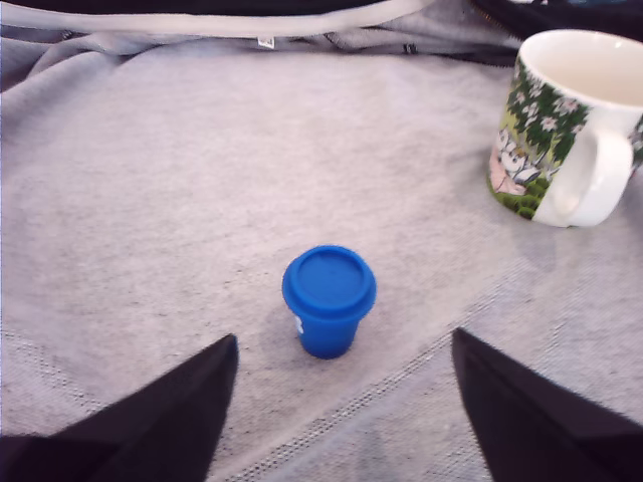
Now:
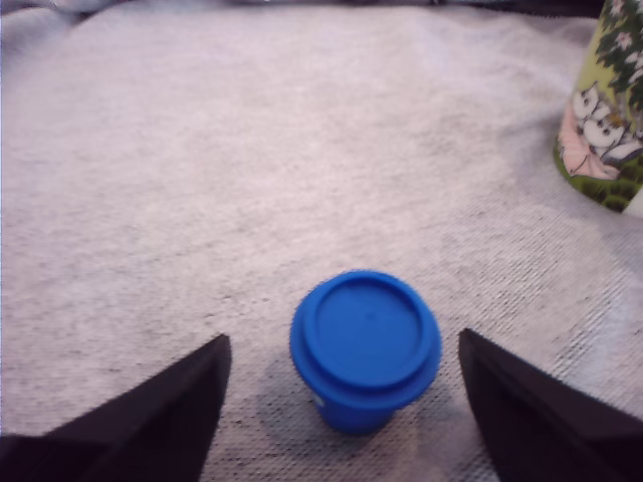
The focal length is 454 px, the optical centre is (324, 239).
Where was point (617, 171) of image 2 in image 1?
[524, 189]
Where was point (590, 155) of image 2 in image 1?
[506, 177]
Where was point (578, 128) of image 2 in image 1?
[498, 157]
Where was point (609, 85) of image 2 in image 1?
[514, 127]
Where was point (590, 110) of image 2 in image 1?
[504, 145]
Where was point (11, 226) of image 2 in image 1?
[82, 218]
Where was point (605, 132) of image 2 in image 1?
[514, 160]
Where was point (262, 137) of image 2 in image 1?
[266, 158]
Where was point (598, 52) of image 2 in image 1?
[508, 104]
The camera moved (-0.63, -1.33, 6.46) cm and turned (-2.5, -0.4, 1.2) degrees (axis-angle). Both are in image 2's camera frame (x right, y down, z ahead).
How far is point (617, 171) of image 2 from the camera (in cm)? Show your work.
Match in image 1: (524, 189)
Lens distortion: small
Corrected for the turn = (524, 189) rotated by (2.5, 0.4, -1.2) degrees = (528, 164)
Parallax in x = 528 - 617 = -89 px
Pixels from centre = 528 - 324 = 204 px
Depth = (focal length * move right - pixels from centre * move ahead) / parallax = (454 * (-0.63) - 204 * 6.46) / (-89) = (-286.02 - 1317.84) / (-89) = -1603.86 / (-89) = 18.0 cm
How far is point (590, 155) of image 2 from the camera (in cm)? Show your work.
Match in image 1: (506, 177)
Lens distortion: small
Corrected for the turn = (506, 177) rotated by (2.5, 0.4, -1.2) degrees = (509, 153)
Parallax in x = 509 - 590 = -81 px
Pixels from centre = 509 - 324 = 185 px
Depth = (focal length * move right - pixels from centre * move ahead) / parallax = (454 * (-0.63) - 185 * 6.46) / (-81) = (-286.02 - 1195.1) / (-81) = -1481.12 / (-81) = 18.3 cm
